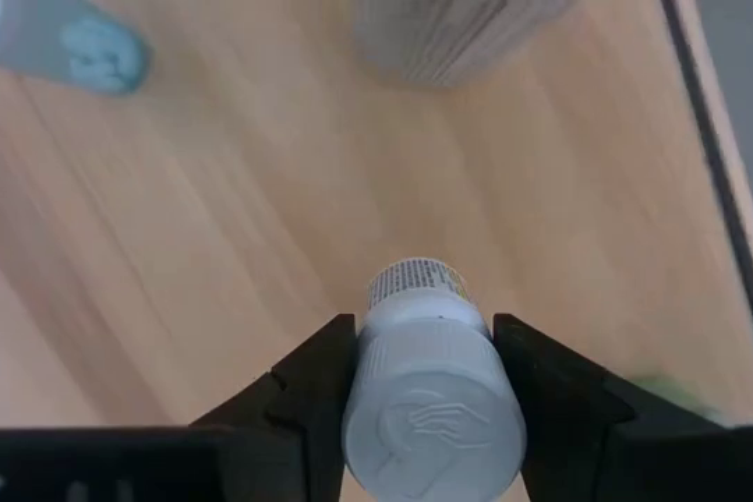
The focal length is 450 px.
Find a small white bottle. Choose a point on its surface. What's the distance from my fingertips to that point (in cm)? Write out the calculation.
Where the fingertips would meet: at (427, 332), depth ≈ 10.9 cm
Small white bottle: at (431, 405), depth ≈ 7.7 cm
Forward = object depth - fingertip depth = 7.7 - 10.9 = -3.2 cm
Right of the fingertips ≈ -0.2 cm
Down from the fingertips ≈ 0.7 cm
Straight-line distance = sqrt(forward^2 + right^2 + down^2) = sqrt((-3.2)^2 + (-0.2)^2 + 0.7^2) = 3.3 cm
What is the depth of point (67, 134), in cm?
18.7
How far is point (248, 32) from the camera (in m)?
0.143
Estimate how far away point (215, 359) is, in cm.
20.8
